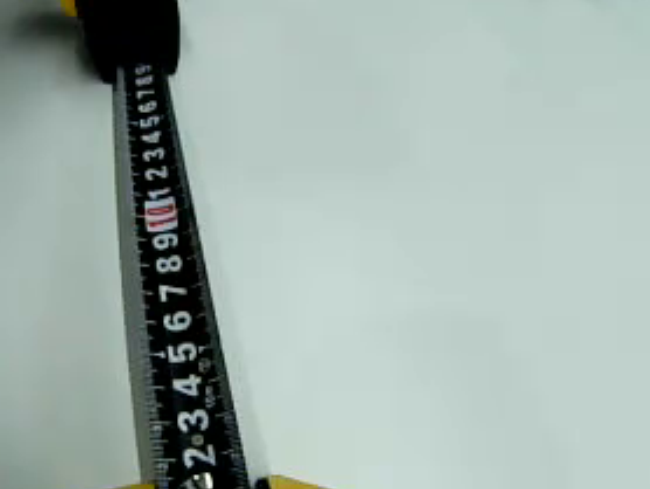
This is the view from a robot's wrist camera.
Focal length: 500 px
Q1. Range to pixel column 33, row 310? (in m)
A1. 0.142 metres.

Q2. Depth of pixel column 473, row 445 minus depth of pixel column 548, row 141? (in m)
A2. -0.096 metres.

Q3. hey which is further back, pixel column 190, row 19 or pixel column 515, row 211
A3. Pixel column 190, row 19.

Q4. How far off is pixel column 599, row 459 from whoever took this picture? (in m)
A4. 0.150 metres.

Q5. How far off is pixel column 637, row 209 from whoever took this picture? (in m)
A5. 0.229 metres.

